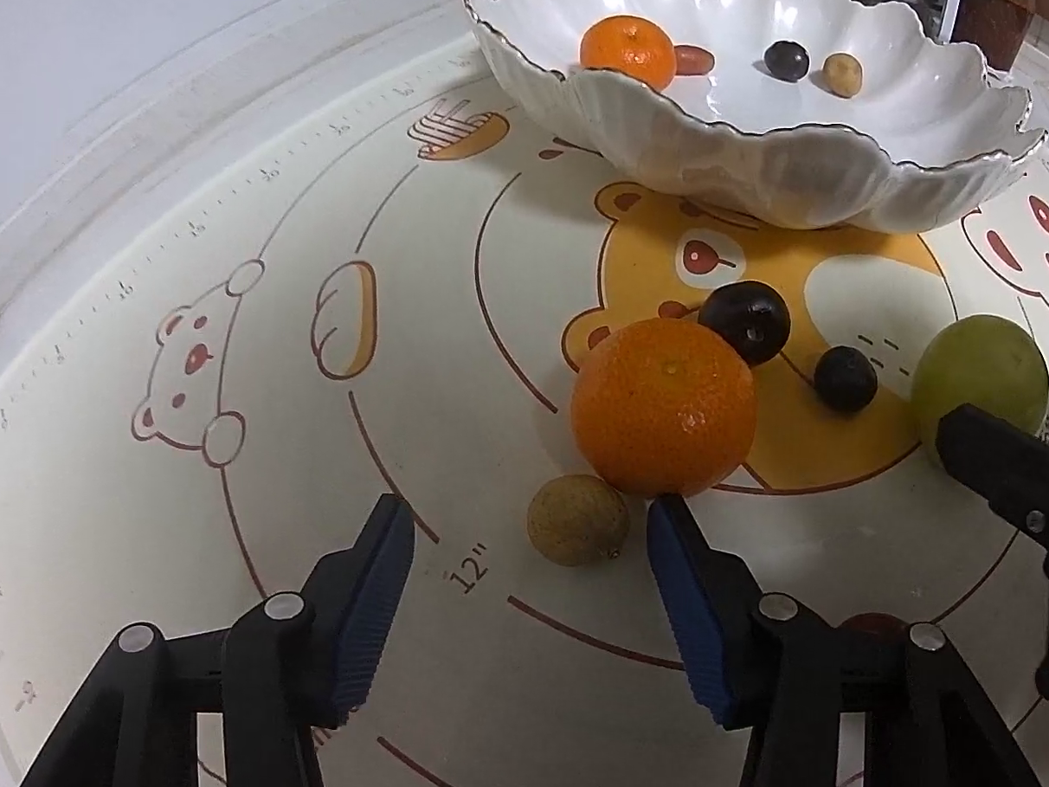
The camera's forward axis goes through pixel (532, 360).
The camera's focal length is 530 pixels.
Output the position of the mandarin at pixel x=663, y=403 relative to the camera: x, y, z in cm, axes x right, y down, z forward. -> (2.9, 0.7, 11.3)
